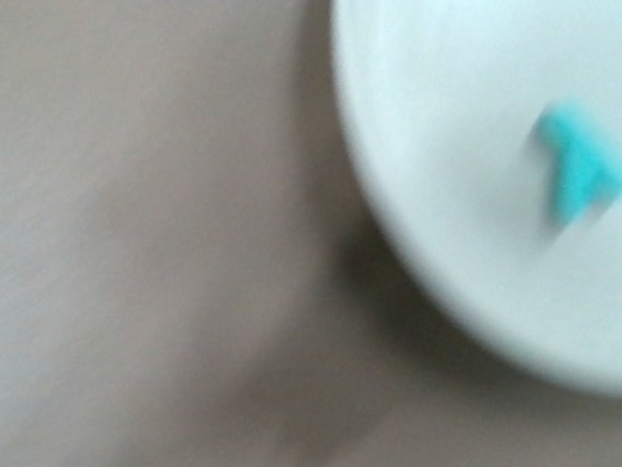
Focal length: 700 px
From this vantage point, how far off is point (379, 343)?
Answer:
21.2 cm
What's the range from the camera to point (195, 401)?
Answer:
20.3 cm
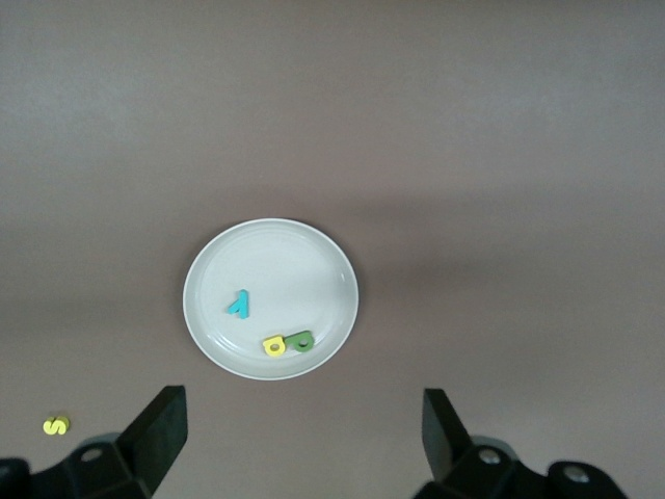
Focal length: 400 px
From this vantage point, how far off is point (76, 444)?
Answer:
49.9 cm
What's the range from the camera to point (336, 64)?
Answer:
43.0 cm
